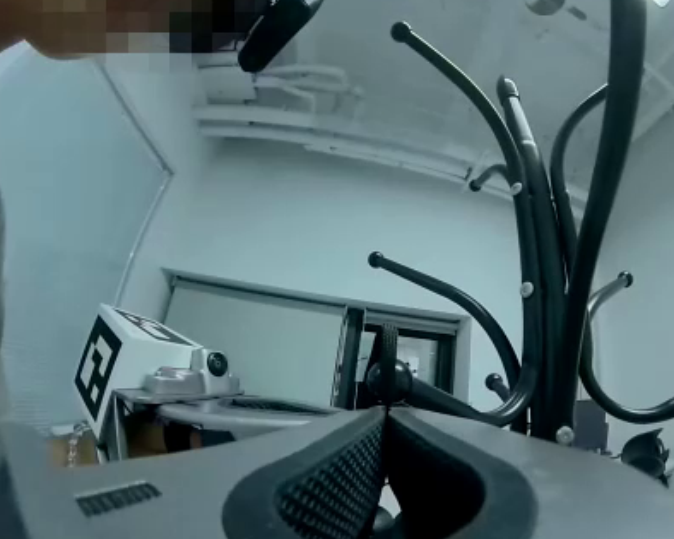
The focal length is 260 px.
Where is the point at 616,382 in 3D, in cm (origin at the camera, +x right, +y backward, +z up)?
(223.8, -124.8, -94.1)

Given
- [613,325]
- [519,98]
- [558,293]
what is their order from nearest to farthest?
[558,293]
[519,98]
[613,325]

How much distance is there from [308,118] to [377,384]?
6.574ft

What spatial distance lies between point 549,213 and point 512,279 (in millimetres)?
2015

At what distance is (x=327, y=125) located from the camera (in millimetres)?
1739

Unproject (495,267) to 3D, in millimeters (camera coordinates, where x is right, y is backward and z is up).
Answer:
(1246, -1801, 19)

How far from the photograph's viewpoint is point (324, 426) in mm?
92

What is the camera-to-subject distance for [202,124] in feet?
6.268

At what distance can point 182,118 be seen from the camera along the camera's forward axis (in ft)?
5.531

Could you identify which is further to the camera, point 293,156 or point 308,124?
point 293,156

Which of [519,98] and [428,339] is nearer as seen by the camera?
[519,98]

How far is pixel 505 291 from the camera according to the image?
173.3 cm

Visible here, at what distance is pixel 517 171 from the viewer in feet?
0.632

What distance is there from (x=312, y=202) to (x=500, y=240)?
1.582m

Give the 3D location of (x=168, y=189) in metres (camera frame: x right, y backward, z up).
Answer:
(-1.251, -1.761, 0.583)

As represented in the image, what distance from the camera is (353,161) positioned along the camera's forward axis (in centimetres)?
214.3

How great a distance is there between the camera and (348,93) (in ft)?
5.671

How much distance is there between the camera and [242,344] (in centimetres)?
172.1

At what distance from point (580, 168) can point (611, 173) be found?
119.29 inches

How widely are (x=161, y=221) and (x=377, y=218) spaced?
159.8 cm

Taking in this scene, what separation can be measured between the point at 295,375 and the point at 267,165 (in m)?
1.686

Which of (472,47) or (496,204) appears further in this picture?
(496,204)

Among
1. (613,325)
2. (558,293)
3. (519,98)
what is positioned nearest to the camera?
(558,293)
